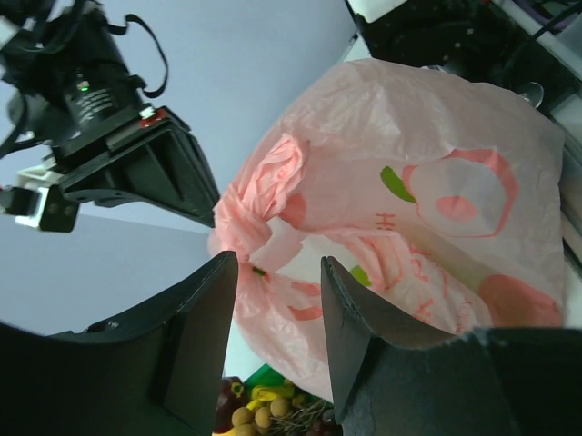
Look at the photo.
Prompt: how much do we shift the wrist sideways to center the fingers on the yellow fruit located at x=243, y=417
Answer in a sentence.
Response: Laterally, the yellow fruit located at x=243, y=417 lies away from the gripper tips by 5.8 cm to the left.

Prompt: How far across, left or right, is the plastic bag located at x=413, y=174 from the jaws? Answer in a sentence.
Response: Laterally, the plastic bag lies away from the gripper tips by 8.5 cm to the right.

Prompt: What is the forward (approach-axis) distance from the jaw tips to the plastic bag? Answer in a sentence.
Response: The plastic bag lies ahead of the gripper tips, along the gripper axis, by 9.1 cm.

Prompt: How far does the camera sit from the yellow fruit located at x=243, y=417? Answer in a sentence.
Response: The distance from the camera to the yellow fruit located at x=243, y=417 comes out to 48.7 cm.

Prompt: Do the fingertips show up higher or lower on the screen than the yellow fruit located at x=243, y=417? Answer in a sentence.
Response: In the photo, the fingertips appear higher than the yellow fruit located at x=243, y=417.

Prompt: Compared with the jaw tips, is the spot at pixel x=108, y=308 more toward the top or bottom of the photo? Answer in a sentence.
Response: The spot at pixel x=108, y=308 is nearer the bottom of the photo than the jaw tips.

